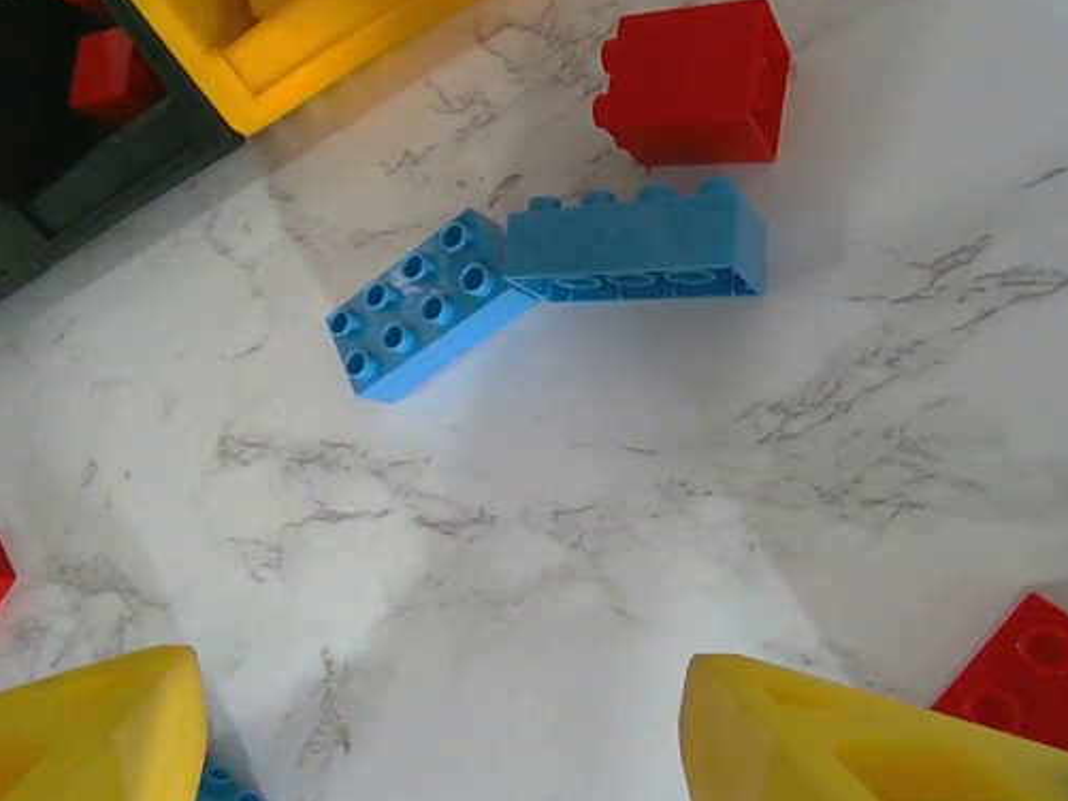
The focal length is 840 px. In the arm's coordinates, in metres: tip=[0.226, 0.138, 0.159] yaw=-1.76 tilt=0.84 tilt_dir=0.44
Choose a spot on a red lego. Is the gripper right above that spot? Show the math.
Red lego: at (698, 71)
Spot straight below the gripper: (763, 617)
Gap right in the image ≈ 0.003 m
Gap up in the image ≈ 0.135 m
Image right, in the arm's axes = (cos(yaw), sin(yaw)) = (cos(-1.76), sin(-1.76)) = (-0.188, -0.982)
Image up, in the arm's axes = (-sin(yaw), cos(yaw)) = (0.982, -0.188)
Move = gap right × image right + gap up × image up = 0.003 × (-0.188, -0.982) + 0.135 × (0.982, -0.188) = (0.132, -0.028) m
Target = tip + move = (0.226, 0.138) + (0.132, -0.028) = (0.358, 0.110) m
Distance to move = √(0.132² + (-0.028)²) = 0.135 m
Lined up (within 0.02 m)? 0.135 ≥ 0.02, so no
